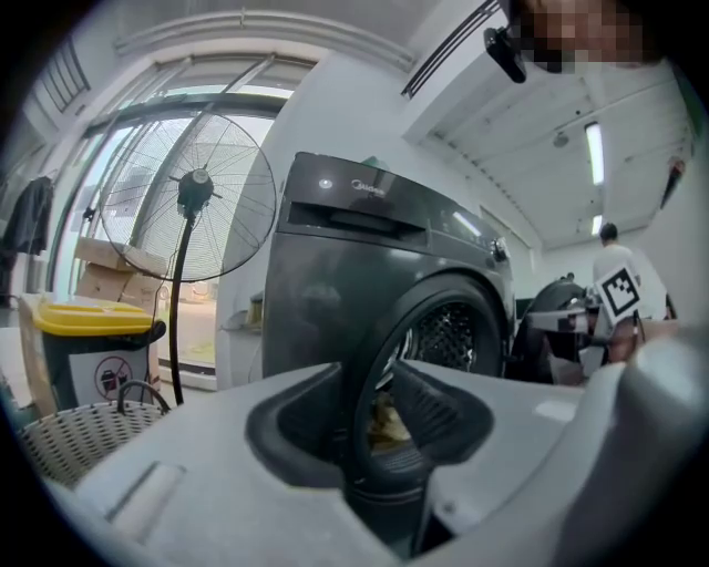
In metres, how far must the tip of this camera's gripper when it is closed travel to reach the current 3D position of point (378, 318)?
0.085

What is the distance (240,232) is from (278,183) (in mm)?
386

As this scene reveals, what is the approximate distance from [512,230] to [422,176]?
9.285 feet

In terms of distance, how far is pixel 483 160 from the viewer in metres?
1.747

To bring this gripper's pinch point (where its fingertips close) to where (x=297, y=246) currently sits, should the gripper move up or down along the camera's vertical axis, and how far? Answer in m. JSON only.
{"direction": "up", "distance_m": 0.091}

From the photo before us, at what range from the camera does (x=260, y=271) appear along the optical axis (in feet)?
2.634

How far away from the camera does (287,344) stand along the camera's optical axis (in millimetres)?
156

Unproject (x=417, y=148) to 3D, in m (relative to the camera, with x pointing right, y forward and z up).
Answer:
(0.614, 1.493, 1.440)

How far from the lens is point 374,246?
204 mm

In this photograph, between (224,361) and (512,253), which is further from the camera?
(512,253)

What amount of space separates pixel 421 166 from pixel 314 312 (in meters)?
1.894

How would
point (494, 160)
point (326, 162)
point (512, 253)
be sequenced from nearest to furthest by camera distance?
point (326, 162)
point (494, 160)
point (512, 253)

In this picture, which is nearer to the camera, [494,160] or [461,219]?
[461,219]

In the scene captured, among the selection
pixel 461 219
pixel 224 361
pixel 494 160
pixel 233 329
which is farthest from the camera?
pixel 494 160

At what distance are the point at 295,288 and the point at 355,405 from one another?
6.05 inches

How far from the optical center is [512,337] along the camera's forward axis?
0.349 meters

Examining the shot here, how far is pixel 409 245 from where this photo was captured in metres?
0.223

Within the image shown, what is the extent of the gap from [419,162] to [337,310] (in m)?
1.911

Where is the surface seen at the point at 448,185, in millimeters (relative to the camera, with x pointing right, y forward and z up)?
(999, 1634, 1093)

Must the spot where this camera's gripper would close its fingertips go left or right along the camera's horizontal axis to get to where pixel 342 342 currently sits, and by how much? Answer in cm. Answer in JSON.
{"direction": "left", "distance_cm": 2.7}

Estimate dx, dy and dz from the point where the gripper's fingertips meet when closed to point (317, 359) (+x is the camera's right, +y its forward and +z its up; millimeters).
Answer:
(-53, 54, -30)

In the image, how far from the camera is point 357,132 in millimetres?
1183

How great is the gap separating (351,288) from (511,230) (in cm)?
413.6

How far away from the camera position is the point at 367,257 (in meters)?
0.198

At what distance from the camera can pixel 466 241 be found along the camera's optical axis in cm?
28.4

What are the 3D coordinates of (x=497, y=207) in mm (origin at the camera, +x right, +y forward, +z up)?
(2455, 2354, 1313)

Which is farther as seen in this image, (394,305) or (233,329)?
(233,329)
